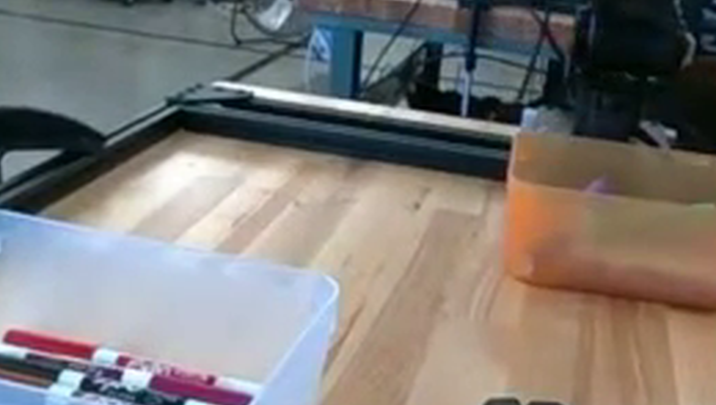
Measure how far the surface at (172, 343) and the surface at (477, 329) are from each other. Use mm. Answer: I'd say 171 millimetres.
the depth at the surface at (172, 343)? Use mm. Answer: It's 422 millimetres away.
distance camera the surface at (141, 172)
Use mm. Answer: Close to 700 millimetres.
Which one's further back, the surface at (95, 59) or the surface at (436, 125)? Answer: I think the surface at (95, 59).
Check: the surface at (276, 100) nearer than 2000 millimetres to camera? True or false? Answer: true
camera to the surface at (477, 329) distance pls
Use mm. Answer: It's about 497 millimetres away.
